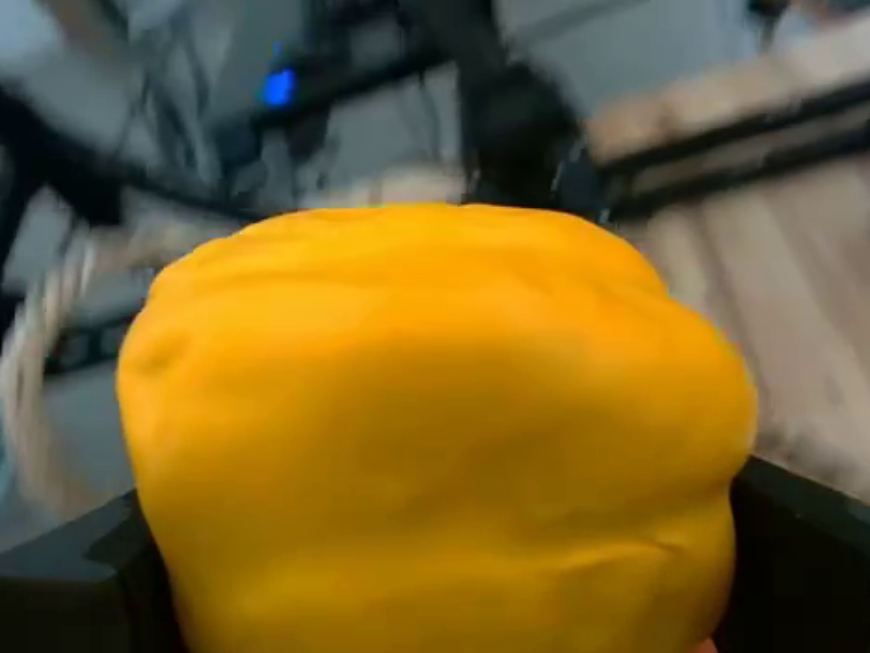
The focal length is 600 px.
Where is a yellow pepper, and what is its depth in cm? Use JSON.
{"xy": [439, 412], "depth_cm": 6.4}
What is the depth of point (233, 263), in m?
0.08
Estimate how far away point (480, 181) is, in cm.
50.2
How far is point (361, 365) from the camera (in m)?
0.06
